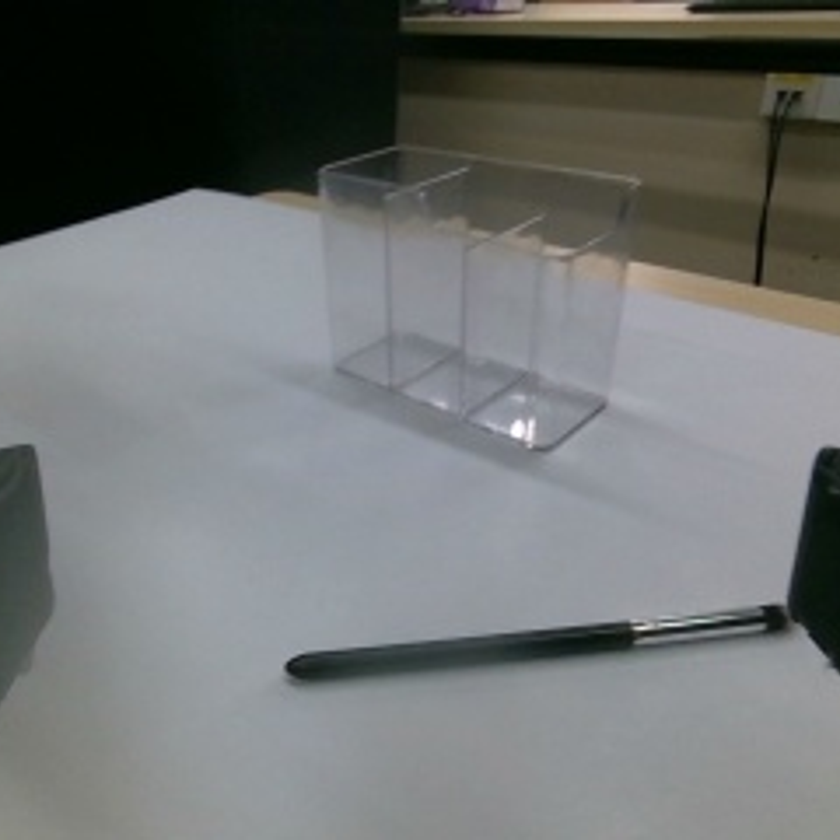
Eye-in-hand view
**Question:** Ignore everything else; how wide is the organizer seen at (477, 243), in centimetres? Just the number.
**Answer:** 13.3

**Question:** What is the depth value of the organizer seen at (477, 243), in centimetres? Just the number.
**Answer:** 29.3

